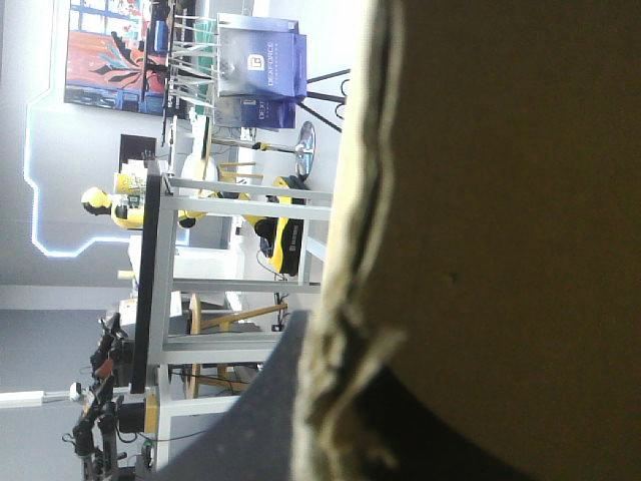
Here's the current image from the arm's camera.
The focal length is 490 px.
<question>Checking: how far is the spot at (174, 350) from my camera right now? [feet] Roughly is fine.</question>
<answer>7</answer>
<question>Which has the larger distance to the camera, the spot at (244, 95) or the spot at (473, 454)?</question>
<answer>spot at (244, 95)</answer>
<question>depth of the spot at (186, 34)
[feet] Roughly is fine.</question>
<answer>9</answer>
<question>Estimate depth: the spot at (200, 385). [feet] Roughly is fine.</question>
<answer>13</answer>
<question>Is the gap between the camera and the spot at (217, 456) smaller than 0.1 feet? (yes/no)</question>
<answer>no</answer>
